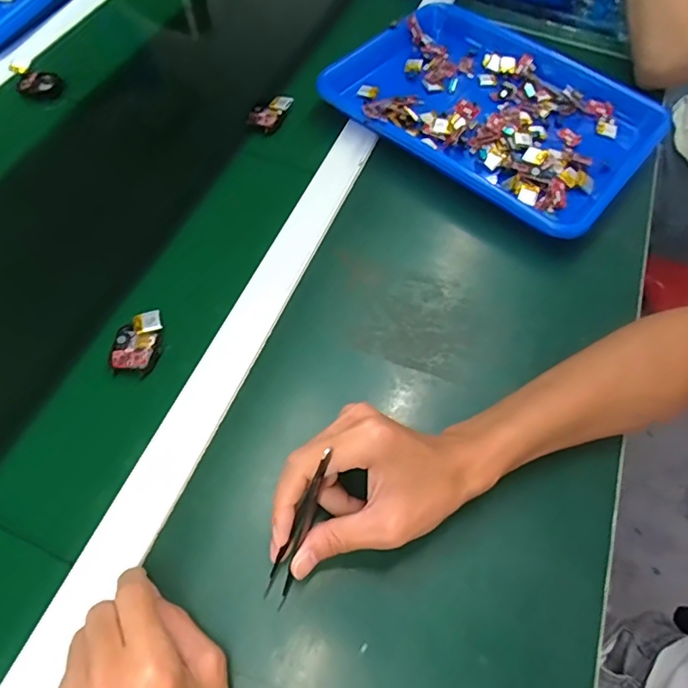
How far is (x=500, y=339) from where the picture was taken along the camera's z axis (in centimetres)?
43.2

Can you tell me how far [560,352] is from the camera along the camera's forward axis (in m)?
0.432

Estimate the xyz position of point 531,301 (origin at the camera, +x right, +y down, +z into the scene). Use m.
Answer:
(0.169, -0.038, 0.446)

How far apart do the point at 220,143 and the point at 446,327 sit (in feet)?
3.480

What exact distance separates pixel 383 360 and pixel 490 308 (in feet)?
0.363

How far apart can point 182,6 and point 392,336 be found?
7.995 ft

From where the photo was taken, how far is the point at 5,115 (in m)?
0.565

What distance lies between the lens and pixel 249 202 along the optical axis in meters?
0.549

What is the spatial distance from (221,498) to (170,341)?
0.151m

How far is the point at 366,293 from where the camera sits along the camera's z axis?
44.6 cm

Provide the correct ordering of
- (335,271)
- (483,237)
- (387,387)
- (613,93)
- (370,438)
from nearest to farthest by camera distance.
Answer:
(370,438) < (387,387) < (335,271) < (483,237) < (613,93)

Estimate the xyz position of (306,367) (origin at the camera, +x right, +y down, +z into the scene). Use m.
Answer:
(-0.031, 0.019, 0.410)

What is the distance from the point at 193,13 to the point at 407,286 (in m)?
2.246

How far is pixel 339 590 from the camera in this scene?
0.330 m

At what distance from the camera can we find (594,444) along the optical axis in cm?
37.0

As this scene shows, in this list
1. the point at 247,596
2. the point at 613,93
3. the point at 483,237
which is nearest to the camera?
the point at 247,596

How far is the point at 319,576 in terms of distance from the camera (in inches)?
13.10

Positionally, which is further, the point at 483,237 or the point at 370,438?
the point at 483,237

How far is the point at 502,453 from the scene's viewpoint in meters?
0.328

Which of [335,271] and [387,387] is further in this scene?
[335,271]

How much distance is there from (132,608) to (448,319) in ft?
1.038

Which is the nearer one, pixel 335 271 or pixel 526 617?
pixel 526 617

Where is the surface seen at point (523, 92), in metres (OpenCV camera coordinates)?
(0.212, -0.296, 0.581)
